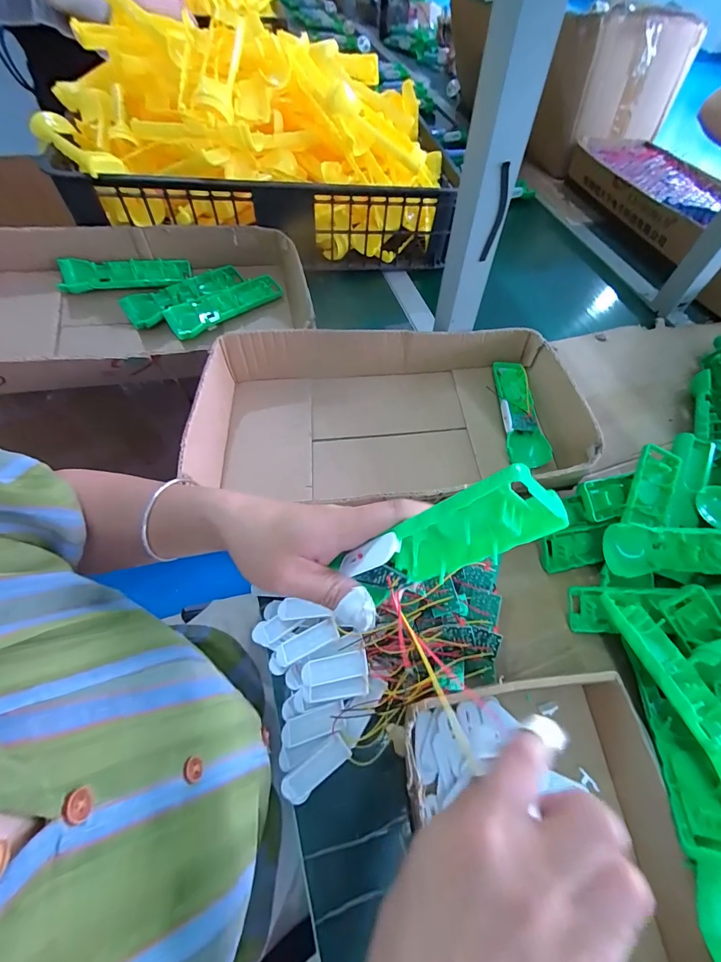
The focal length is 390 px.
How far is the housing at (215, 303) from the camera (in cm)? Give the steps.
Edges: (169, 327), (281, 287)
Physical span ≈ 17.3 cm
Apparent span = √((281 − 169)² + (327 − 287)²) = 119 px
Distance from the camera = focal length × physical span / apparent span = 390 × 17.3 / 119 = 56.7 cm
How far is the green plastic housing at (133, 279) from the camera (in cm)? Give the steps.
Edges: (59, 275), (191, 275)
Physical span ≈ 18.8 cm
Apparent span = 191 − 59 = 132 px
Distance from the camera = focal length × physical span / apparent span = 390 × 18.8 / 132 = 55.5 cm
